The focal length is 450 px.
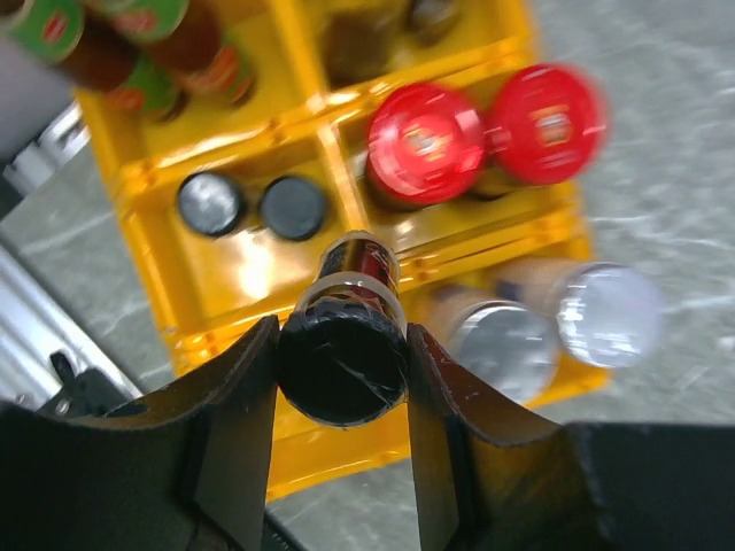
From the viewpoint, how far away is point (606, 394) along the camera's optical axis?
0.407 m

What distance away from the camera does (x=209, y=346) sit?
1.012 feet

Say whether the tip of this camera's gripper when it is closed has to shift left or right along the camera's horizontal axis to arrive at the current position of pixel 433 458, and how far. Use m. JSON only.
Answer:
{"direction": "right", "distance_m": 0.020}

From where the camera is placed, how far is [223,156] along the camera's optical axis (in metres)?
0.293

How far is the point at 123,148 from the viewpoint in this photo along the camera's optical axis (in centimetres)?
34.3

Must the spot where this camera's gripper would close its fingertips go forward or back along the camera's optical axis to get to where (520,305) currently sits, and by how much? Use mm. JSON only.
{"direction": "forward", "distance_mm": 96}

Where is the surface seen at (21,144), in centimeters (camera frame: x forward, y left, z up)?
(38.7, 30.0, 11.7)

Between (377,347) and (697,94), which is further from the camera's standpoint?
(697,94)

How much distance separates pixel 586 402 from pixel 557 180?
0.247 m

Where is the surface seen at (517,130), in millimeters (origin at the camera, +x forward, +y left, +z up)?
(244, -83, 81)

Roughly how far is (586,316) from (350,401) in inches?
6.47

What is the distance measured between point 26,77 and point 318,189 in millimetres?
269

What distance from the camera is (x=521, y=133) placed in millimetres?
245

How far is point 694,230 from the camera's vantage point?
0.396m

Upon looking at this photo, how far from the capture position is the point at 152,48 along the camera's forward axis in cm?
25.0

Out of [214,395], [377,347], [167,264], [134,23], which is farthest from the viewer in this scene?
[167,264]

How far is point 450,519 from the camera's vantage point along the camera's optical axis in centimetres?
7.5

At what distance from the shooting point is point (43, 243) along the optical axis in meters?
0.376

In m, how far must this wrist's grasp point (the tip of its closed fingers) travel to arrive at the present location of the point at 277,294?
0.245

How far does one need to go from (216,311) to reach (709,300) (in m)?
0.439

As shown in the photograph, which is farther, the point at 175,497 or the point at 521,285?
the point at 521,285

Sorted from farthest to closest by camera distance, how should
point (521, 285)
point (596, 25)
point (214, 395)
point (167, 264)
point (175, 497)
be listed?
1. point (596, 25)
2. point (167, 264)
3. point (521, 285)
4. point (214, 395)
5. point (175, 497)

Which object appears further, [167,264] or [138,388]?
[138,388]

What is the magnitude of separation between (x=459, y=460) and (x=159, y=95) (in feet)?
1.121

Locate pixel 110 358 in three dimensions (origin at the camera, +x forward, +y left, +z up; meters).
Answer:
(0.387, 0.221, -0.070)

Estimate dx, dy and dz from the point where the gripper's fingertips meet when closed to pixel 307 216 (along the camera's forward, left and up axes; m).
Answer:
(0.121, 0.029, 0.055)

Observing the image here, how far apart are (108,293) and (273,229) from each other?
20.4 cm
